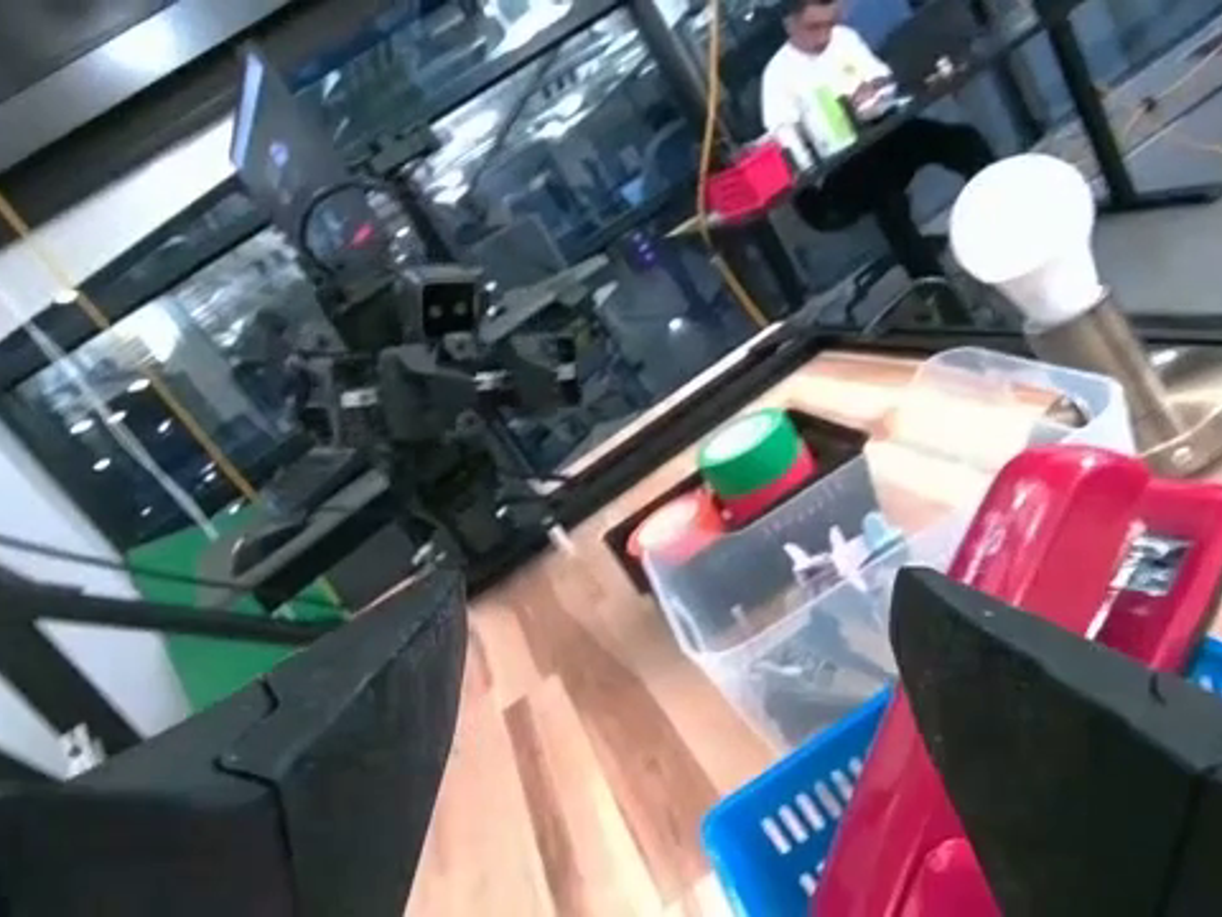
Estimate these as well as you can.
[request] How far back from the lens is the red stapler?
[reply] 21.5 cm.
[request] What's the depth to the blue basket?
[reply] 27.3 cm.
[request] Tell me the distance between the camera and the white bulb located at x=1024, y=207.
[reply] 36.2 cm.
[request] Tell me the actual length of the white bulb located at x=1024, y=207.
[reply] 7.7 cm.
